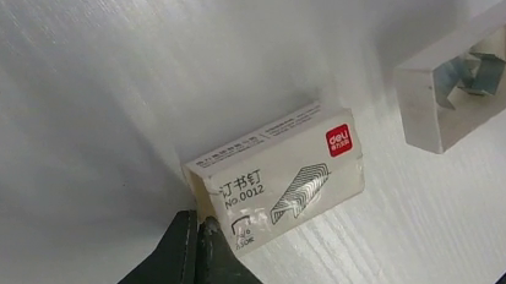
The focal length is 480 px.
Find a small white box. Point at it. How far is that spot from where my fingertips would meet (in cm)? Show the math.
Where the fingertips would meet: pixel (195, 229), depth ~ 14.9 cm
Small white box: pixel (435, 126), depth ~ 14.9 cm
Forward = object depth - fingertip depth = 14.9 - 14.9 = 0.0 cm
Right of the fingertips ~ 7.5 cm
Down from the fingertips ~ -3.2 cm
Straight-line distance = sqrt(forward**2 + right**2 + down**2) = sqrt(0.0**2 + 7.5**2 + (-3.2)**2) = 8.2 cm
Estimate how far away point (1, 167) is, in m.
0.123
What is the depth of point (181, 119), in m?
0.140
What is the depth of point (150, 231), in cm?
14.7
